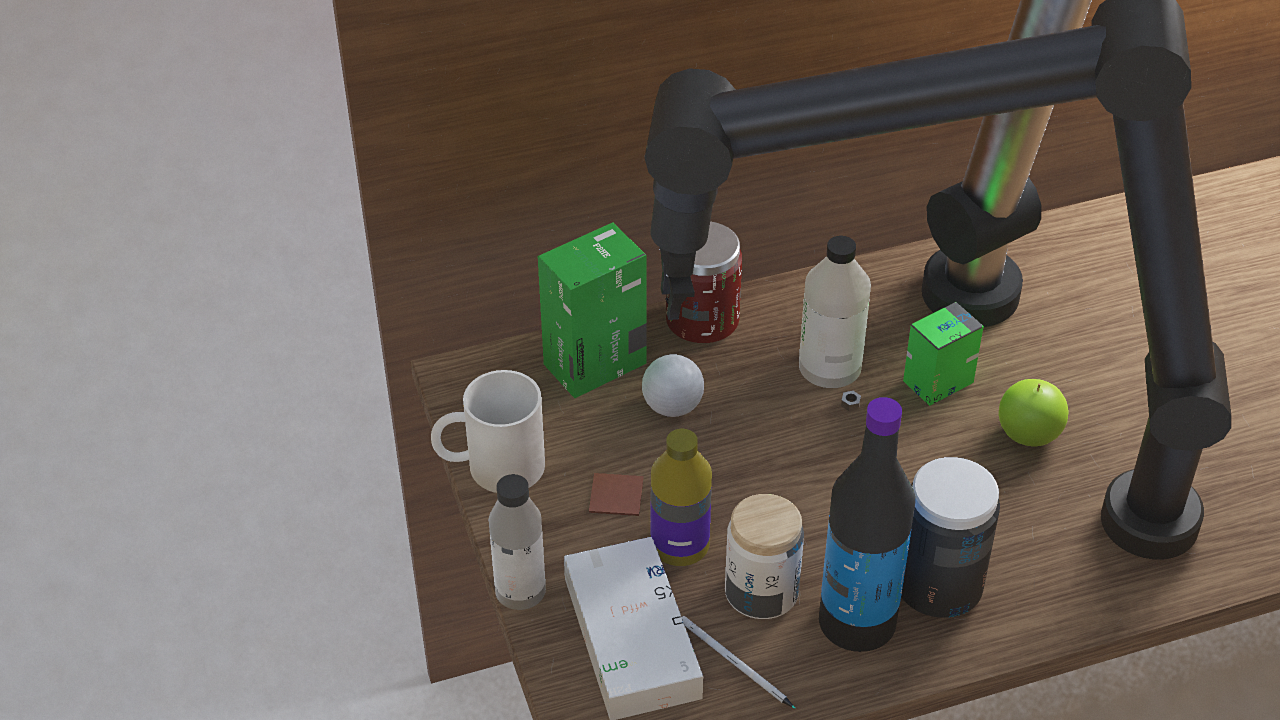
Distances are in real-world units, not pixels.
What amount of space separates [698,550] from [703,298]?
310 millimetres

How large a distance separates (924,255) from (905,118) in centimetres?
66.7

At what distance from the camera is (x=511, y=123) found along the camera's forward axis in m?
2.098

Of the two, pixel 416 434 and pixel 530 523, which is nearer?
pixel 530 523

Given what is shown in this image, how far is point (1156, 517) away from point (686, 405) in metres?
0.493

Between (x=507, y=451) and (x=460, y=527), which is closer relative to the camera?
(x=507, y=451)

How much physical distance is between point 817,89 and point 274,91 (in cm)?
234.3

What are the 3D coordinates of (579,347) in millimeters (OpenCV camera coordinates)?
(-64, -13, 2021)

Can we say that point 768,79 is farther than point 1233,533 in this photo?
Yes

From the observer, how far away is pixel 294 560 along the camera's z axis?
2923 mm

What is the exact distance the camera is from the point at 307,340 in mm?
3259

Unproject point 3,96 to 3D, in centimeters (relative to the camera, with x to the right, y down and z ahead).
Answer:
(-125.0, -51.8, 373.8)

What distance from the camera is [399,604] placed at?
2.863 meters

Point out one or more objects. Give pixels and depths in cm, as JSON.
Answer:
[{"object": "pen", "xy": [736, 662], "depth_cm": 181.8}, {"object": "bottle", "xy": [834, 317], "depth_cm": 200.5}]

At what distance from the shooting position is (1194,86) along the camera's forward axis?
2.416 metres

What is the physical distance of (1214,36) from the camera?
2365mm

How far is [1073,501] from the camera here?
6.452 feet

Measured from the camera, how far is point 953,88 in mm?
1557
